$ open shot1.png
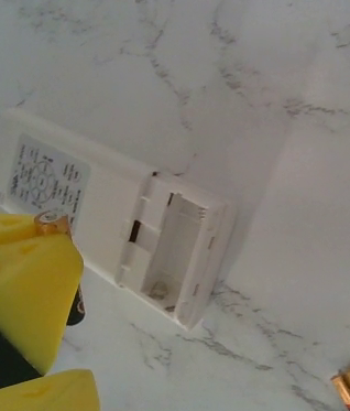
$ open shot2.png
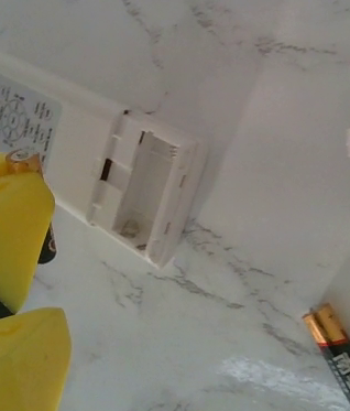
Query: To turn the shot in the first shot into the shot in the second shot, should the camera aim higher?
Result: no
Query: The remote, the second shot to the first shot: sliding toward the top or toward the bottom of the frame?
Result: toward the bottom
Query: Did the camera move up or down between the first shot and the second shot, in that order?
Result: down
